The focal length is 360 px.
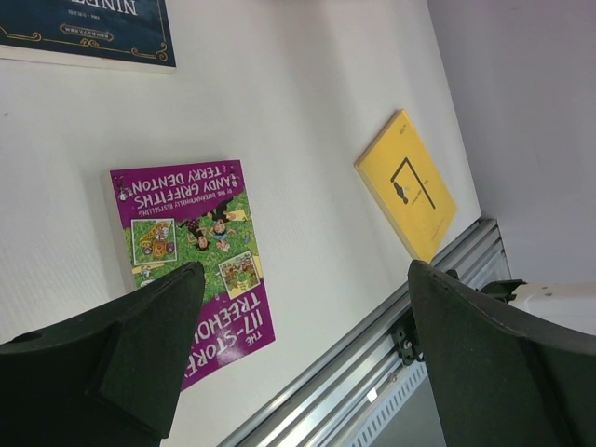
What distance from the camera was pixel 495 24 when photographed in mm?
636

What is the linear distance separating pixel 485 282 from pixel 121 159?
0.704 m

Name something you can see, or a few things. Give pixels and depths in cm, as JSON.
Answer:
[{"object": "yellow book", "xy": [407, 185], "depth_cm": 57.4}, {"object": "purple book", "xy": [186, 251], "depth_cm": 33.1}, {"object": "navy book", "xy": [88, 27], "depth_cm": 29.8}]

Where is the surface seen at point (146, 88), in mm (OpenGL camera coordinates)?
(-149, 129, -344)

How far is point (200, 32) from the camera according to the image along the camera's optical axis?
381mm

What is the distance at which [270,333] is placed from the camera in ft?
1.269

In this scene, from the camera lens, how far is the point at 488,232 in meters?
0.763

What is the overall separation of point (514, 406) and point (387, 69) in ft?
1.937

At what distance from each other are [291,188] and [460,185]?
411 mm

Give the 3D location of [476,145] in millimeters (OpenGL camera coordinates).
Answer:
(358, 162, -746)

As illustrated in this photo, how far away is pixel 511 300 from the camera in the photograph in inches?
18.80

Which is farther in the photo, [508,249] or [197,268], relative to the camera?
[508,249]

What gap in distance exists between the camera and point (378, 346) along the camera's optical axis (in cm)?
52.8

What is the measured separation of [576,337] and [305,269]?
385 millimetres

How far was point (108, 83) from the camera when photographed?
32.3cm

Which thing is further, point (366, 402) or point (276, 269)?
point (366, 402)

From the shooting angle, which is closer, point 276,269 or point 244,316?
point 244,316

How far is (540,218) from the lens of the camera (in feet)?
2.375
